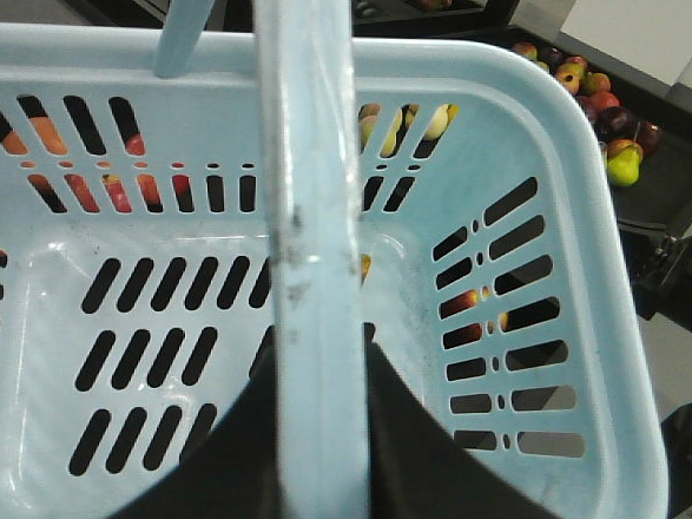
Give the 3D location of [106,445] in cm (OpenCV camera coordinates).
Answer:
(-12.1, 9.3, 29.6)

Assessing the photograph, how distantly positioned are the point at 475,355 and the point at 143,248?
0.608 ft

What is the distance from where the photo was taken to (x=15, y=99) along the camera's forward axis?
0.216 m

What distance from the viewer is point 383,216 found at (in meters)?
0.346

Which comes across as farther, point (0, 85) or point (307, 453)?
point (0, 85)

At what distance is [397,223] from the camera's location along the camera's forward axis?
1.158ft

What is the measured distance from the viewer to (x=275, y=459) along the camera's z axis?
75 millimetres

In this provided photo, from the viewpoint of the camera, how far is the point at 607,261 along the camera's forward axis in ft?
0.701

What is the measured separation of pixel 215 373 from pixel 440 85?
0.613 feet

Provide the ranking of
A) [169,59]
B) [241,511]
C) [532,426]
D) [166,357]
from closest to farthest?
[241,511], [169,59], [532,426], [166,357]

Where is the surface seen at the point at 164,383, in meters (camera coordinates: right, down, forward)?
(-0.097, 0.066, 0.312)

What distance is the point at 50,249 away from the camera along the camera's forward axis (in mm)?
305

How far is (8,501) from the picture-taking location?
0.267 metres

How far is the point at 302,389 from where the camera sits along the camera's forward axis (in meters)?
0.074

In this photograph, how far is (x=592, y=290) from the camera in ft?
0.719

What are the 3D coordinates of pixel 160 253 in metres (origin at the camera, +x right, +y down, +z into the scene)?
(-0.103, -0.003, 0.322)

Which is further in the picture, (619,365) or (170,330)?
(170,330)

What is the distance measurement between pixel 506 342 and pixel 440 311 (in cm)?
6.7

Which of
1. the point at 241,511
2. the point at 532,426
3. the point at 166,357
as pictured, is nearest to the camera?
the point at 241,511

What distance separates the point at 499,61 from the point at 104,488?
264mm

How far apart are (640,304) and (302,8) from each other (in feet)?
1.352

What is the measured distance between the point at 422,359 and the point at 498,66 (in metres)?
0.165

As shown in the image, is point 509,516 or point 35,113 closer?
point 509,516
